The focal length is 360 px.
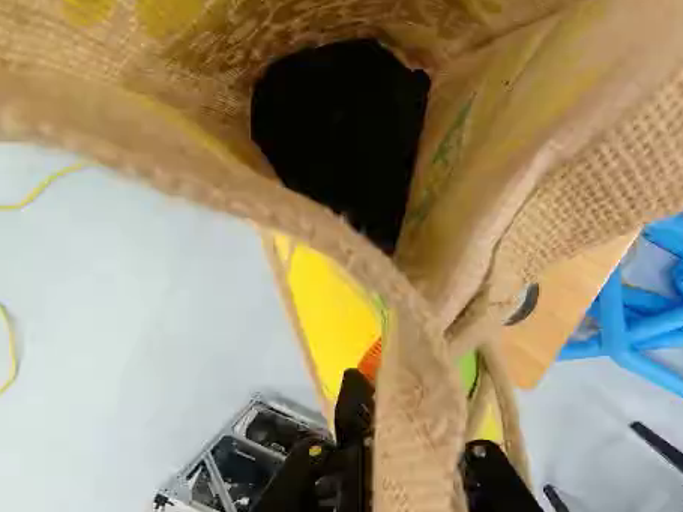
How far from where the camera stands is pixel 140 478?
129.8cm

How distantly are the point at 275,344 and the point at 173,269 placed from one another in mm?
412

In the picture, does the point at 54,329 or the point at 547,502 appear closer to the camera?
the point at 547,502

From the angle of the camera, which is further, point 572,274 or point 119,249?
point 119,249

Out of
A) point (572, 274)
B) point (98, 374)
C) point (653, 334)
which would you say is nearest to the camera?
point (572, 274)

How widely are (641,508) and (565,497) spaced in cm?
29.2

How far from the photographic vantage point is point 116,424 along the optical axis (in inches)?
51.46

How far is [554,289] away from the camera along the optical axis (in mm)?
448

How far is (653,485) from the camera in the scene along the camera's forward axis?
1.037m

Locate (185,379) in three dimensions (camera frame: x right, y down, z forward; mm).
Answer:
(-528, 425, 1272)

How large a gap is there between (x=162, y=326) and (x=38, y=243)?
48.5cm

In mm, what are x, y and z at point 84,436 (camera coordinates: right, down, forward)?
(-895, 637, 1323)

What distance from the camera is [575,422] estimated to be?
3.544 ft

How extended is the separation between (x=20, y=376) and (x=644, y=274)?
84.38 inches

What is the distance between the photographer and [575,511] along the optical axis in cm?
107.8

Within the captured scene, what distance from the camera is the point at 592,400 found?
107.2 cm

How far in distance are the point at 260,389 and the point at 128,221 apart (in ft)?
2.283

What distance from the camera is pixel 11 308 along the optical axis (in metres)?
1.355

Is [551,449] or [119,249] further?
[119,249]

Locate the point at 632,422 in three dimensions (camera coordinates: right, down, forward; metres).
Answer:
(1.006, 0.574, 1.049)

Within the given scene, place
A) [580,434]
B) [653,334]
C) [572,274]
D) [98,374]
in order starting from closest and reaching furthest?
[572,274] → [653,334] → [580,434] → [98,374]

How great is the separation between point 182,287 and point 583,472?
60.11 inches

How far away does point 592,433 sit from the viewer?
3.515 feet
